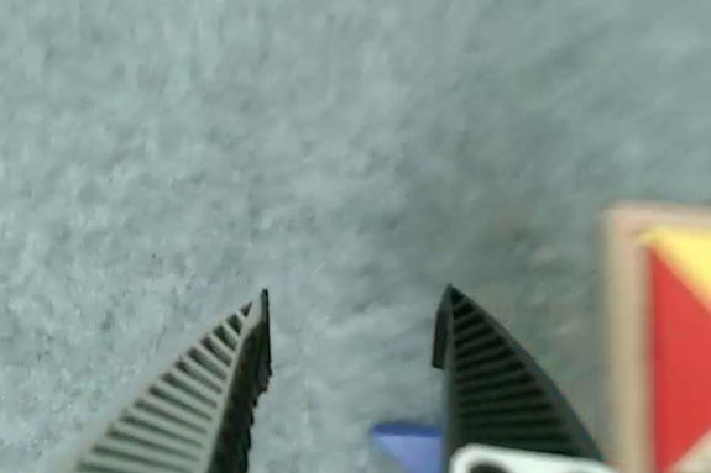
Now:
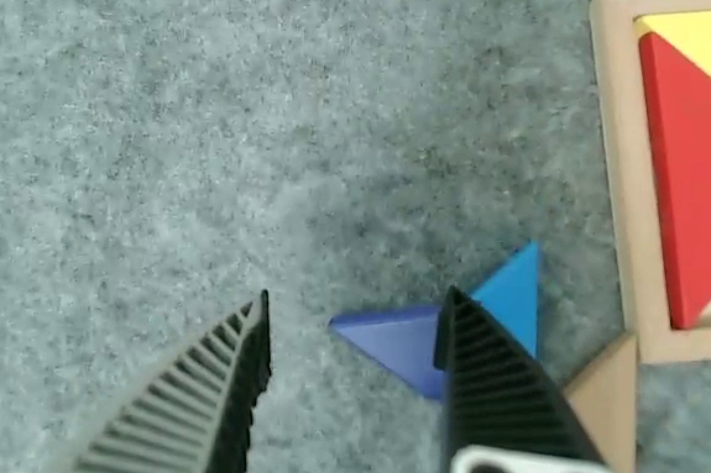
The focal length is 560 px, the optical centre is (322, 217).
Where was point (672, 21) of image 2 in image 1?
[665, 236]
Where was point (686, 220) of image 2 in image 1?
[663, 396]
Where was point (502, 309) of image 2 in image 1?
hidden
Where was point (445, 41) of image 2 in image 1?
[487, 218]
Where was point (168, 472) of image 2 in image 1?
on the gripper
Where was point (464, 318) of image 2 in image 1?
on the gripper
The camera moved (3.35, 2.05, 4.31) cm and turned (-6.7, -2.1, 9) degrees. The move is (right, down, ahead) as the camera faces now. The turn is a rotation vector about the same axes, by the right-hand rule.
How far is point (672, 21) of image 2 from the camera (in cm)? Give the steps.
Same point in image 1: (665, 236)
Lens distortion: small
With the camera's turn undone = (665, 236) rotated by (6.7, 2.1, -9) degrees = (690, 113)
Shift in y = 113 - 21 = 92 px
Pixels from centre = 113 - 217 = -104 px
Depth = (focal length · move down - pixels from centre · move ahead) / shift = (560 · 2.05 - (-104) · 4.31) / 92 = (1148 - (-448.24)) / 92 = 1596.24 / 92 = 17.4 cm
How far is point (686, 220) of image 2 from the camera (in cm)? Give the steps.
Same point in image 1: (663, 396)
Lens distortion: small
With the camera's turn undone = (663, 396) rotated by (6.7, 2.1, -9) degrees = (702, 273)
Shift in y = 273 - 220 = 53 px
Pixels from centre = 273 - 217 = 56 px
Depth = (focal length · move down - pixels from centre · move ahead) / shift = (560 · 2.05 - 56 · 4.31) / 53 = (1148 - 241.36) / 53 = 906.64 / 53 = 17.1 cm
